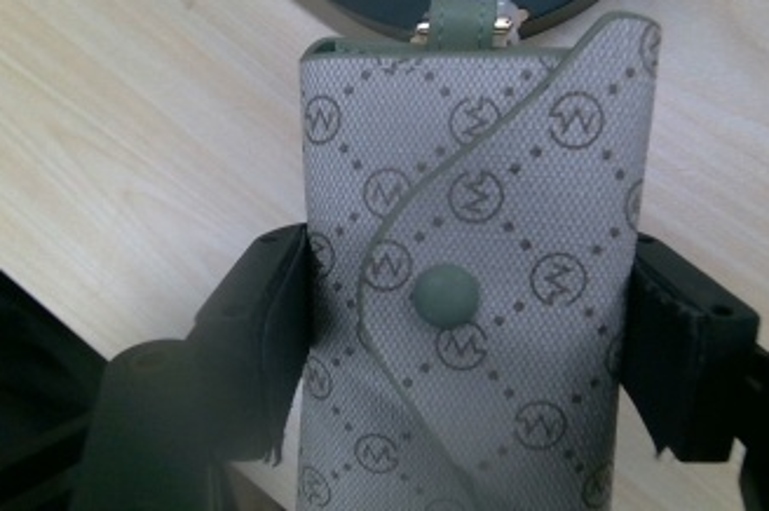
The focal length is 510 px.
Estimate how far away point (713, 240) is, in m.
0.170
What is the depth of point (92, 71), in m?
0.205
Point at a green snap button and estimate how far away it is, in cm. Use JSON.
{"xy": [444, 291], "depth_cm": 7.7}
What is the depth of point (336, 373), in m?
0.085
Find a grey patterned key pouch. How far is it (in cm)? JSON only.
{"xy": [477, 141], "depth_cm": 7.3}
